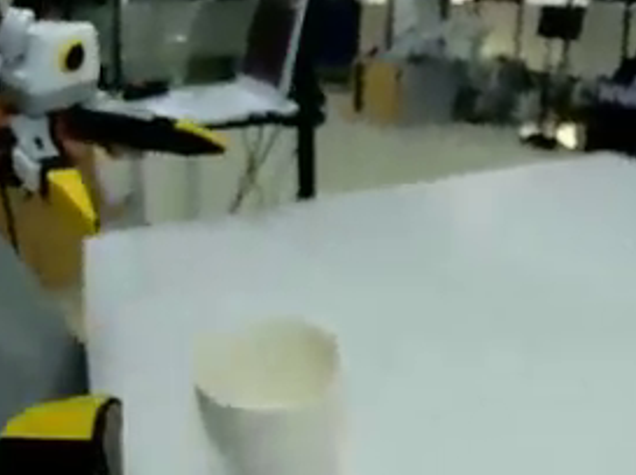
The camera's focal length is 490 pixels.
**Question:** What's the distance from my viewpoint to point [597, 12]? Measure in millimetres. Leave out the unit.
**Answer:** 4704

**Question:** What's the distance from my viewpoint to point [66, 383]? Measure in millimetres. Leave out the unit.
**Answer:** 370

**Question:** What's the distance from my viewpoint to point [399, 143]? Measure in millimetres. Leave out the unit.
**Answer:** 4839

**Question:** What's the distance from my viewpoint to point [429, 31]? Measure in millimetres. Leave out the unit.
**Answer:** 5772

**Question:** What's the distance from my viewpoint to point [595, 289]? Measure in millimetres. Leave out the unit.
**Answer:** 488

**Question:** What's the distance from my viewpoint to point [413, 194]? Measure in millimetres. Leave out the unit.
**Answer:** 809

